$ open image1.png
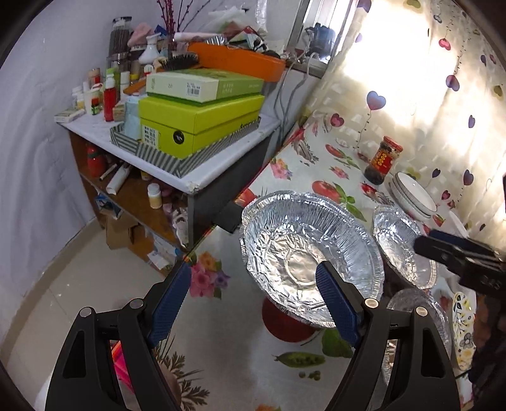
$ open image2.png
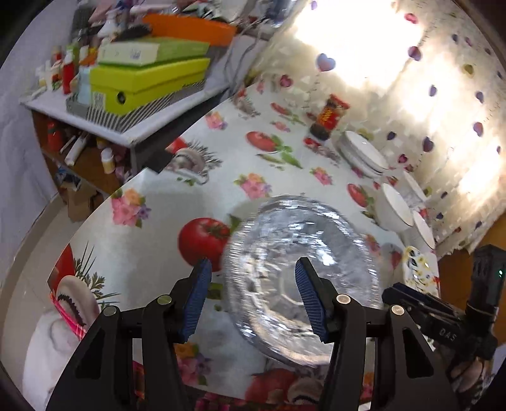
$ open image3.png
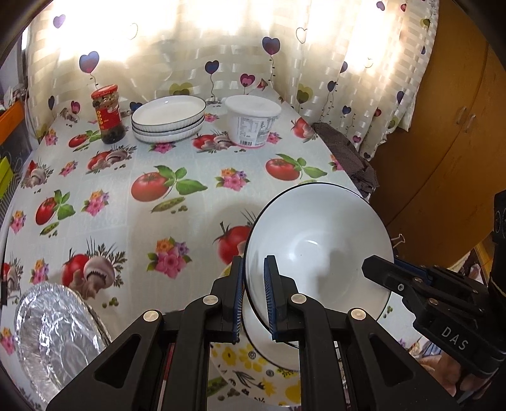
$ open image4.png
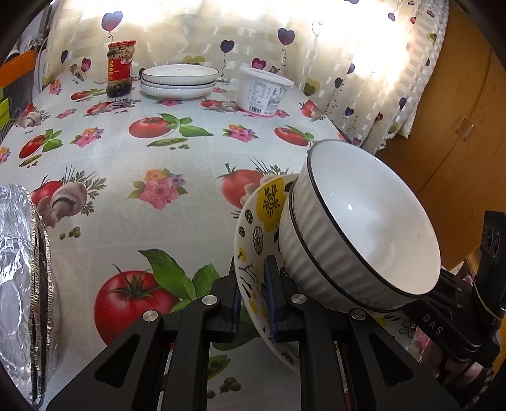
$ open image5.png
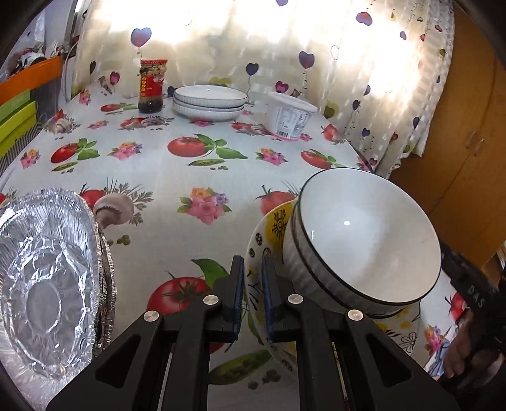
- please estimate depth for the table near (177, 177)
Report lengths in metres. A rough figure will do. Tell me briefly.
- I'd estimate 0.23 m.
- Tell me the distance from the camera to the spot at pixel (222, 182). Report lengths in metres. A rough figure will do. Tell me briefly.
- Maybe 0.25 m.
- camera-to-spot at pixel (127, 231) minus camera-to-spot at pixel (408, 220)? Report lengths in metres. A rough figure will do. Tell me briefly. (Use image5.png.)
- Depth difference is 0.04 m.
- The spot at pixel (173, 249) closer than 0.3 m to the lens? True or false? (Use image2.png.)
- true
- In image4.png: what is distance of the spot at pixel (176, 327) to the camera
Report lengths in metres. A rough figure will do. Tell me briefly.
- Roughly 0.06 m from the viewpoint.
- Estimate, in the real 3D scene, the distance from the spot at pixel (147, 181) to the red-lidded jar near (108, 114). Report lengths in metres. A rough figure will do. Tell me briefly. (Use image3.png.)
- Estimated: 0.21 m.
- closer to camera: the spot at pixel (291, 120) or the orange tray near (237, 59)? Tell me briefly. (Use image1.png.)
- The orange tray near (237, 59), by the look of it.
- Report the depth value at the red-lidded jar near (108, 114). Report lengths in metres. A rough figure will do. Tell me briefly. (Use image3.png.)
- It's about 0.30 m away.
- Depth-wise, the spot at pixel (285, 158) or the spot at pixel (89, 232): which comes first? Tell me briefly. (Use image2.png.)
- Looks like the spot at pixel (89, 232).
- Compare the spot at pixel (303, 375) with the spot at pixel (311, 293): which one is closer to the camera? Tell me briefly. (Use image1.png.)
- I'd say the spot at pixel (303, 375).
